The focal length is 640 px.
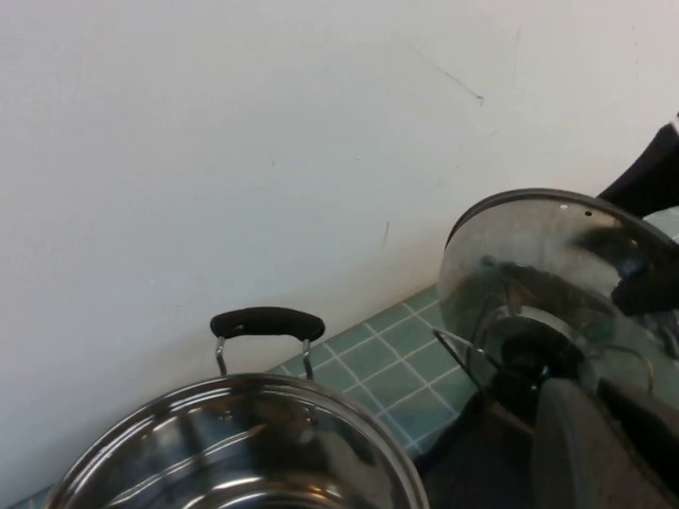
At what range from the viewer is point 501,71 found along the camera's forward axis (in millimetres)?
584

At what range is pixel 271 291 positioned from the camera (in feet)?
1.947

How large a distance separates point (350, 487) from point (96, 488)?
0.592 ft

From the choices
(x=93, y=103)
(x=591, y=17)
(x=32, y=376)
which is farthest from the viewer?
(x=591, y=17)

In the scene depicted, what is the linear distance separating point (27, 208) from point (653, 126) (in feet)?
2.256

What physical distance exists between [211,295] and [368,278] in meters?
0.173

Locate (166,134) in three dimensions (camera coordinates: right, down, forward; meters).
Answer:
(-0.118, -0.090, 0.449)

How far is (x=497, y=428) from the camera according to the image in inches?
22.30

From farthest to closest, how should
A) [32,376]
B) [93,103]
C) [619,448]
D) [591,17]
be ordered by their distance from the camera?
[591,17]
[32,376]
[93,103]
[619,448]

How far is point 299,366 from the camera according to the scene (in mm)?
651

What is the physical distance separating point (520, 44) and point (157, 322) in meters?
0.403

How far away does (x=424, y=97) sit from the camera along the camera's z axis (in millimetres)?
553

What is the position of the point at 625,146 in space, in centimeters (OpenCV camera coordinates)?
(34.2, -13.8, 76.3)

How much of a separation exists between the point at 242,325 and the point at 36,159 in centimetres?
17.6

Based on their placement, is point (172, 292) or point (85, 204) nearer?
point (85, 204)

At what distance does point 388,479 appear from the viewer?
0.427m

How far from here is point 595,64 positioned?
64.9 centimetres

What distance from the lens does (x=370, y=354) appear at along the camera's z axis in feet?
2.173

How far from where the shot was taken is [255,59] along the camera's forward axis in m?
0.451

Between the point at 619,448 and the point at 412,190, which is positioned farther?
the point at 412,190

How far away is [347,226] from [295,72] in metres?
0.167

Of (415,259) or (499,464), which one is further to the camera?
(415,259)

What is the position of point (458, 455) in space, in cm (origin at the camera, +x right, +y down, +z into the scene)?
(10.5, 16.5, 55.1)
